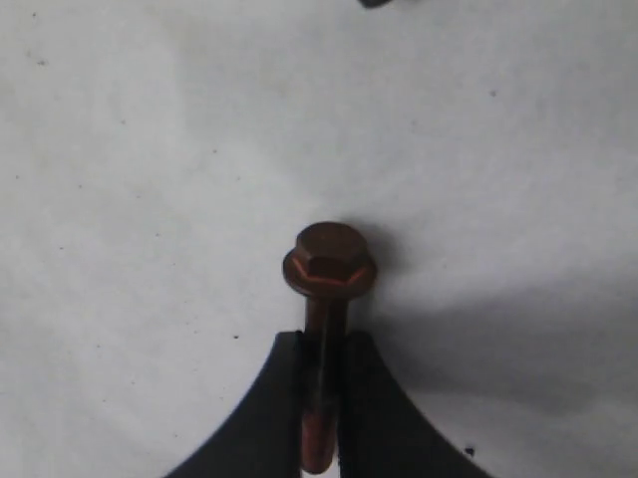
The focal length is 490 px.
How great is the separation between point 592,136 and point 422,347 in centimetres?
5.6

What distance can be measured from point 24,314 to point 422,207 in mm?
166

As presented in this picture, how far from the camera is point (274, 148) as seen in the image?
110mm

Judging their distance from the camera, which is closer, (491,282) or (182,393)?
(491,282)

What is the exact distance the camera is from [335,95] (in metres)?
0.099

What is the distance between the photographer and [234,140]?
11.4 cm

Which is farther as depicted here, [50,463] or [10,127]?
[50,463]

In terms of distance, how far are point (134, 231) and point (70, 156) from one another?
29 millimetres

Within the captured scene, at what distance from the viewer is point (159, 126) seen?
123 millimetres

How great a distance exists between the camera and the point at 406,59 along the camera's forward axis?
0.295ft

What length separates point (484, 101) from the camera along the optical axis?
0.283 ft

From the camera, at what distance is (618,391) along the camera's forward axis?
93 millimetres

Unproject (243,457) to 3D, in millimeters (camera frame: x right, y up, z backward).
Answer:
(-11, -32, -64)

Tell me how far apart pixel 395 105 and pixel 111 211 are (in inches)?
3.66

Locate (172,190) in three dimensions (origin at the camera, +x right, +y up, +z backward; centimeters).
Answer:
(-4.0, 0.7, -12.9)

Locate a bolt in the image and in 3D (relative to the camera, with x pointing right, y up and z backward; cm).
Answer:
(330, 261), at (0.1, -0.9, -9.3)

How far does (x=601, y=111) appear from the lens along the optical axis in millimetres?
79

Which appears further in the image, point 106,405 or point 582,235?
point 106,405
